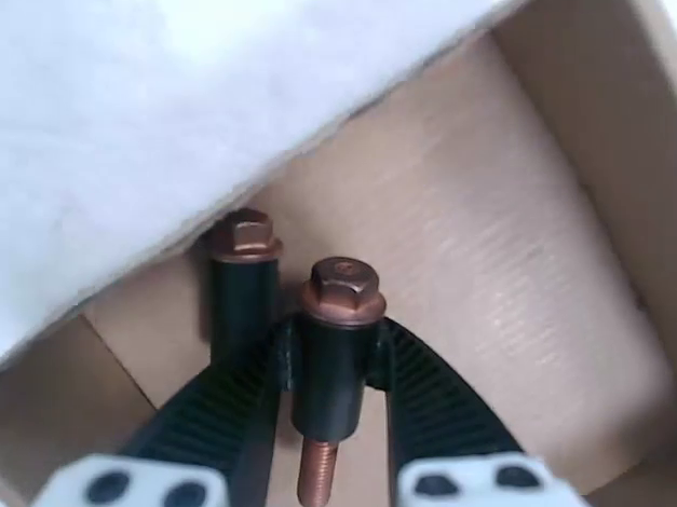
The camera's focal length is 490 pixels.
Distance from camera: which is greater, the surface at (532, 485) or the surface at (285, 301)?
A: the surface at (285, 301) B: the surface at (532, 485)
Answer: A
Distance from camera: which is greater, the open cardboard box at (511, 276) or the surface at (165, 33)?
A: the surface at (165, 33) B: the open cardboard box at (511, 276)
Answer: B
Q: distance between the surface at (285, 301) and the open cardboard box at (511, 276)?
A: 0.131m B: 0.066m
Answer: B
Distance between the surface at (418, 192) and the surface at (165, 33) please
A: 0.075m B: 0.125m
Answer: A
